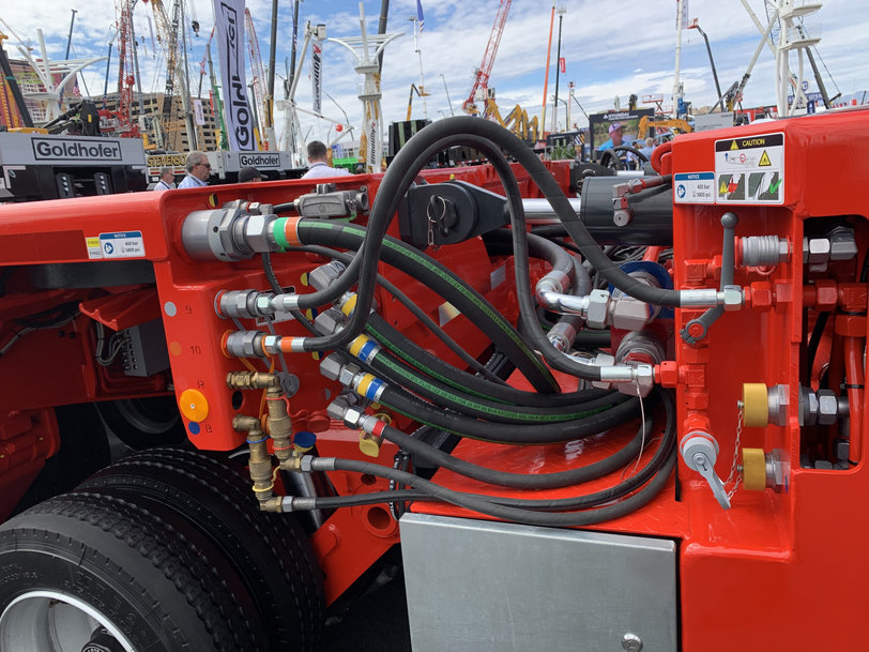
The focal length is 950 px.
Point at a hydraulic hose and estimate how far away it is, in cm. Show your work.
Location: (509, 510)
Endpoints: (314, 468), (648, 503)
Size in the image = √((648 - 314)² + (503 - 468)²) = 336 px
Real size ≈ 52.5 cm
Distance from the camera = focal length · real size / size in the image = 950 · 52.5 / 336 = 148.4 cm
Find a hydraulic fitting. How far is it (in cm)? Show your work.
Location: (227, 234)
Endpoints: (181, 234), (272, 233)
Size in the image = √((272 - 181)² + (234 - 233)²) = 91 px
Real size ≈ 15.0 cm
Distance from the camera = focal length · real size / size in the image = 950 · 15.0 / 91 = 156.6 cm
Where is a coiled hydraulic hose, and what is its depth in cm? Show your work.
Location: (514, 430)
Endpoints: (377, 398), (631, 418)
Size in the image = √((631 - 377)² + (418 - 398)²) = 255 px
Real size ≈ 44.3 cm
Distance from the camera = focal length · real size / size in the image = 950 · 44.3 / 255 = 165.0 cm
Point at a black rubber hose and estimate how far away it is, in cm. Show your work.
Location: (565, 501)
Endpoints: (308, 508), (671, 453)
Size in the image = √((671 - 308)² + (508 - 453)²) = 367 px
Real size ≈ 57.4 cm
Distance from the camera = focal length · real size / size in the image = 950 · 57.4 / 367 = 148.6 cm
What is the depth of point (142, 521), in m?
1.683
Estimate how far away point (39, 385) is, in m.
2.191
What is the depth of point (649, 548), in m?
1.368
